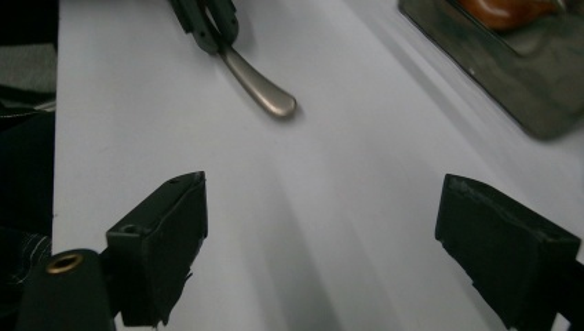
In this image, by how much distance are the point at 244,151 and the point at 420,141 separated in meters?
0.102

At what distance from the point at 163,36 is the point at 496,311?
10.62 inches

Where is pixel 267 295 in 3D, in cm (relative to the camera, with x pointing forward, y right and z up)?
(13.7, -1.1, -6.0)

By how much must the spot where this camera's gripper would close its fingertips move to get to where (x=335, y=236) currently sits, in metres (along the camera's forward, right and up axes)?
(0.036, 0.013, -0.029)

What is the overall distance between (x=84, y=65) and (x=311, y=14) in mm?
184

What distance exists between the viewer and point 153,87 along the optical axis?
0.703ft

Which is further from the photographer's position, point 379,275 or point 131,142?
point 131,142

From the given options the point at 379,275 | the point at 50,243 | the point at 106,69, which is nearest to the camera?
the point at 379,275

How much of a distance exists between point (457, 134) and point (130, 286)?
173 millimetres

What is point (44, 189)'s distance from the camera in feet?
0.851

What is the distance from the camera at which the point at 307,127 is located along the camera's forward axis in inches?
7.19

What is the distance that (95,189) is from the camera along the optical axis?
176 mm

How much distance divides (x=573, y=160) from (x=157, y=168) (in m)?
0.229

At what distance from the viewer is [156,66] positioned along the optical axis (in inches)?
8.87

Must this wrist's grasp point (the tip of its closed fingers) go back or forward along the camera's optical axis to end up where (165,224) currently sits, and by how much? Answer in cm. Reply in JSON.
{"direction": "back", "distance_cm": 4.4}

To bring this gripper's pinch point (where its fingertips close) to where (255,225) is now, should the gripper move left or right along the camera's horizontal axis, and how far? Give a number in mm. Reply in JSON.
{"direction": "left", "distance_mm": 27}

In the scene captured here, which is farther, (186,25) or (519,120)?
(186,25)

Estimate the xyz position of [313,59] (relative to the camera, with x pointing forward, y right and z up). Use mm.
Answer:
(212, 15, 74)

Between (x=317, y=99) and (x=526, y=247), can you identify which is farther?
(x=317, y=99)

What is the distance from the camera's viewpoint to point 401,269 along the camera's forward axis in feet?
0.450

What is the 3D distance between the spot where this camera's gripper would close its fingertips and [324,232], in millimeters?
46

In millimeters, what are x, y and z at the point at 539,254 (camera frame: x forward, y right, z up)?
(61, 51, -18)

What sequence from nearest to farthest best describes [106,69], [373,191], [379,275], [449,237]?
[449,237]
[379,275]
[373,191]
[106,69]

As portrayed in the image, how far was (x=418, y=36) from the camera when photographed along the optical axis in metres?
0.213

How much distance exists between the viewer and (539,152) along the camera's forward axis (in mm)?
159

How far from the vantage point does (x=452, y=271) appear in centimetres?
13.5

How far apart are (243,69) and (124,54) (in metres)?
0.106
